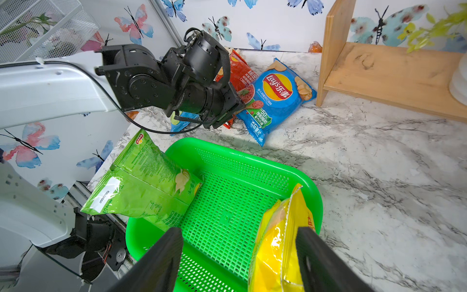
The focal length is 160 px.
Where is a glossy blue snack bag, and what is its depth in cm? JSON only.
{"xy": [273, 97], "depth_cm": 43.0}
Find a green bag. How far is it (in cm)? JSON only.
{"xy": [145, 187], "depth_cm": 32.3}
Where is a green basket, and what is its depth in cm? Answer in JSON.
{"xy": [247, 181], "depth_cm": 41.7}
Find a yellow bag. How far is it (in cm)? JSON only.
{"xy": [274, 275], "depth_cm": 17.0}
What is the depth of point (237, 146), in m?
0.48
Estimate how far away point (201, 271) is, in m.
0.34
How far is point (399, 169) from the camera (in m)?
0.34
